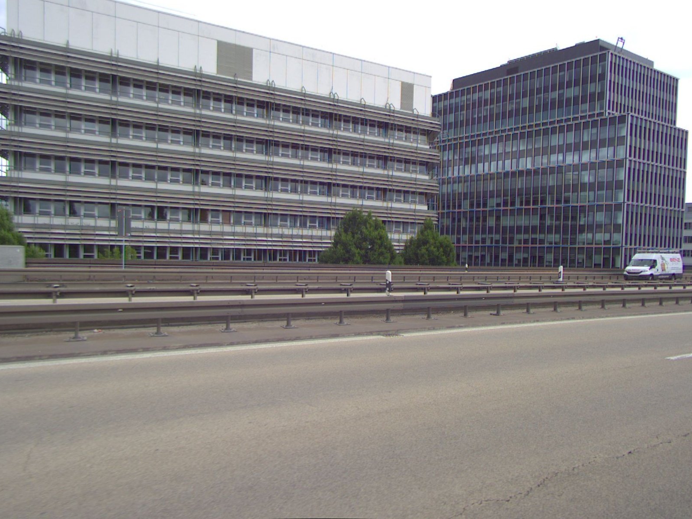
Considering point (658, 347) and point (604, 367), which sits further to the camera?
point (658, 347)

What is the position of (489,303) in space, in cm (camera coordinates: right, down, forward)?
(445, 131, 1346)

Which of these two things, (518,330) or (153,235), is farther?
(153,235)

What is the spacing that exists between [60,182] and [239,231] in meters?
18.5

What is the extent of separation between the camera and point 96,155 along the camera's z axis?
42364 mm

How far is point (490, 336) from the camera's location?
8.86 metres

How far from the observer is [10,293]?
25.8ft

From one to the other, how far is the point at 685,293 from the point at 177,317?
67.6 feet

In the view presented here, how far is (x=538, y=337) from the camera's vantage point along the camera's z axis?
29.0ft

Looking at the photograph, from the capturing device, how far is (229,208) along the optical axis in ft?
165

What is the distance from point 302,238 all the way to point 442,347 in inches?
1874

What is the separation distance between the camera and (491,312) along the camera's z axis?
12247 mm

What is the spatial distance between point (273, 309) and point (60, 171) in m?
44.5

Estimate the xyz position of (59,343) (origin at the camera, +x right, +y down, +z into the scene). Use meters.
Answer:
(-4.69, 1.31, 6.73)

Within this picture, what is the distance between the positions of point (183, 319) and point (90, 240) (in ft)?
132

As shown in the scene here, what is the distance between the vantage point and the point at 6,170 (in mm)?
40107

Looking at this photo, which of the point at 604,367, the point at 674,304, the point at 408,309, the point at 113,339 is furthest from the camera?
the point at 674,304

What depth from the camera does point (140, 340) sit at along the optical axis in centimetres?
721

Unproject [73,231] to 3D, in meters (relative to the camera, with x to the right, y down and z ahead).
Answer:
(-27.50, -2.70, 41.72)

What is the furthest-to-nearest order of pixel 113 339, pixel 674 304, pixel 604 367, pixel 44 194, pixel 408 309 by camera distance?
1. pixel 44 194
2. pixel 674 304
3. pixel 408 309
4. pixel 113 339
5. pixel 604 367

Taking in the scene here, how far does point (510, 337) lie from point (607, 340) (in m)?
1.84

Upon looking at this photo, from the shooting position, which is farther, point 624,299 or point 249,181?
point 249,181

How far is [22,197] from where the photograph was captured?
4421cm
